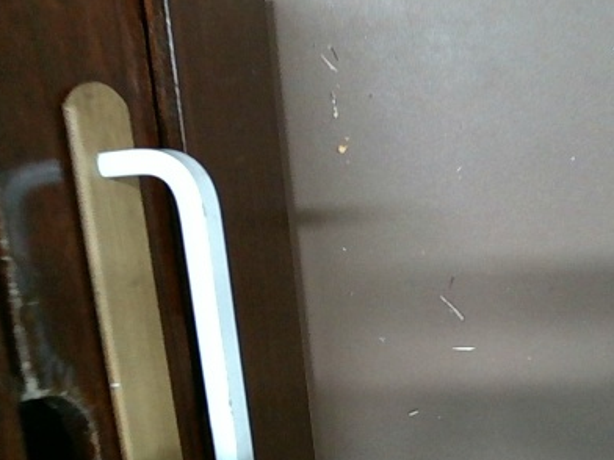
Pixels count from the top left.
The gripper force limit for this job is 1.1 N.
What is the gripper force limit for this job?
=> 1.1 N
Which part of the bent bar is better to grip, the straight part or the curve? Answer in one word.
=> Straight
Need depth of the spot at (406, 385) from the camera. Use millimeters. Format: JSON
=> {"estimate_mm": 328}
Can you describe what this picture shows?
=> A white bent bar and a flat gold-coloured strip with a rounded end are seen against dark brown wood, beside a grey surface with small specks and scraps on it.
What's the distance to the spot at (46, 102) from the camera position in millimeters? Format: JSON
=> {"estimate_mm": 165}
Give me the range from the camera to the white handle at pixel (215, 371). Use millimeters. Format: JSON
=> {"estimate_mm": 184}
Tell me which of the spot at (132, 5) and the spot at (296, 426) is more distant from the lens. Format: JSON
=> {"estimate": "spot at (296, 426)"}
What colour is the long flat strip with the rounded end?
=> Gold or tan
